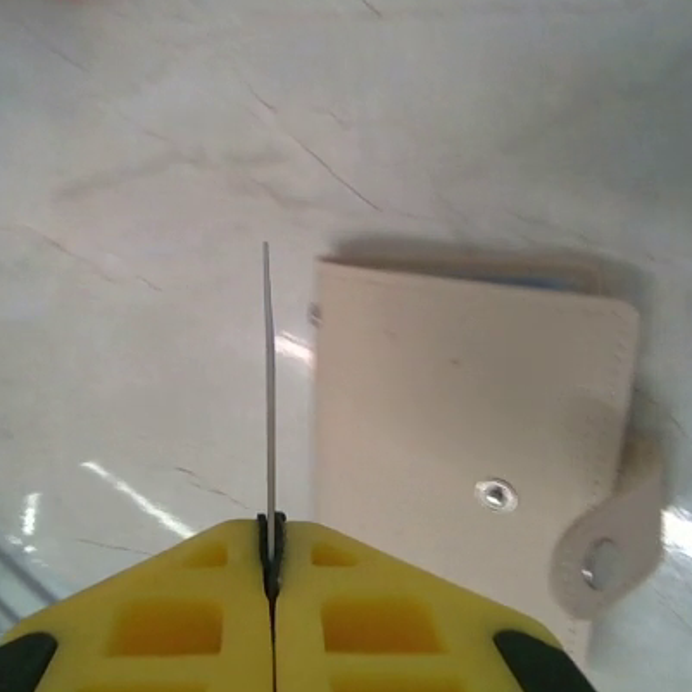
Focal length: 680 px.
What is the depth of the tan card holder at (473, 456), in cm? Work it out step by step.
Physical size ≈ 8.7 cm
Edges: (318, 460), (661, 460)
Apparent size = 661 − 318 = 343 px
Depth = focal length × physical size ÷ apparent size = 680 × 8.7 ÷ 343 = 17.2 cm
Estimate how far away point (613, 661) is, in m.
0.172
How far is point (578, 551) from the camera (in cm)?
13.0
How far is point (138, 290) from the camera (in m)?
0.244
